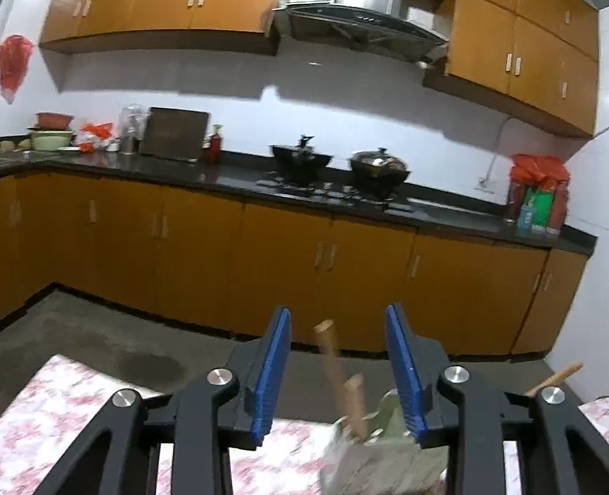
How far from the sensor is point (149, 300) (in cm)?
154.9

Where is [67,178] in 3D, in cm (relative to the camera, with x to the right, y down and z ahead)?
(-125.2, -33.2, 136.3)

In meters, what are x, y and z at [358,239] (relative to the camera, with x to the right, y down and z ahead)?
(0.236, -0.035, 1.421)

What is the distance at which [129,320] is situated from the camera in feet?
5.114

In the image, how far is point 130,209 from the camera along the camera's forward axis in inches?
55.13

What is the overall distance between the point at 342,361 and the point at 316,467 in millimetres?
1287

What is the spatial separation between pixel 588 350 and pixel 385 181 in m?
1.575

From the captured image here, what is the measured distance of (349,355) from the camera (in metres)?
1.641

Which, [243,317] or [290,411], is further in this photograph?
[243,317]

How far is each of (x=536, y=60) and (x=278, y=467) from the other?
6.931 feet

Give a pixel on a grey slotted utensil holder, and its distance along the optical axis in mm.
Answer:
(382, 468), 268 mm

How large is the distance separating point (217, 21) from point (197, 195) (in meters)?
0.893

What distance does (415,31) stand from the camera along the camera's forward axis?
4.077ft

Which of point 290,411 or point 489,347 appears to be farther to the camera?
point 489,347

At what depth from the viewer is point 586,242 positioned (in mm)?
1444

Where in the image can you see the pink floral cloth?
[47, 423]

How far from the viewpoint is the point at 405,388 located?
0.277 ft

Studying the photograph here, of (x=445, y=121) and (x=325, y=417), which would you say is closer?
(x=325, y=417)

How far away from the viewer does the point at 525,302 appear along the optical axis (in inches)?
59.31
